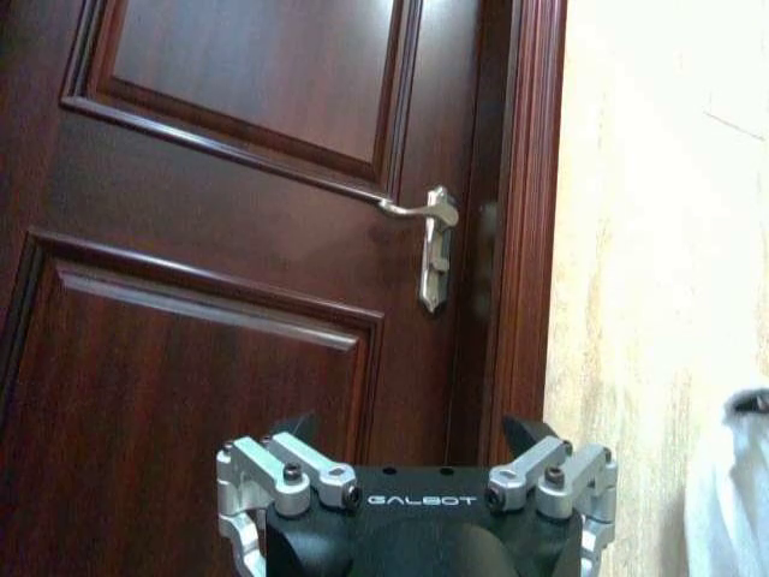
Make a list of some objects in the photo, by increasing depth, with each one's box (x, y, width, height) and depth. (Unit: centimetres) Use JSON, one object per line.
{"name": "dark red wooden door", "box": [0, 0, 481, 576], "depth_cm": 50.5}
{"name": "white plastic bag", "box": [685, 391, 84, 186], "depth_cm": 55.1}

